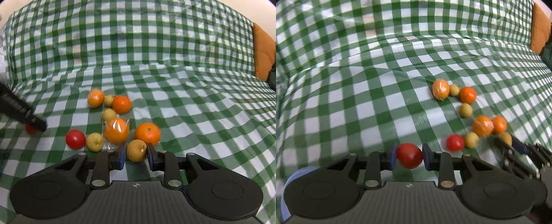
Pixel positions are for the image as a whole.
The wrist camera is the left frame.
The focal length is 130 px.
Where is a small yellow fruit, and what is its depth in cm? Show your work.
Position in the image: (136, 149)
Edge pixels: (136, 162), (136, 139)
Size in the image = 162 - 139 = 23 px
Physical size: about 2.5 cm
Depth = focal length * physical size / size in the image = 130 * 2.5 / 23 = 14.1 cm
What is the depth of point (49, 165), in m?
0.145
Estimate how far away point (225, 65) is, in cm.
53.2
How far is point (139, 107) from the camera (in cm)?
26.2
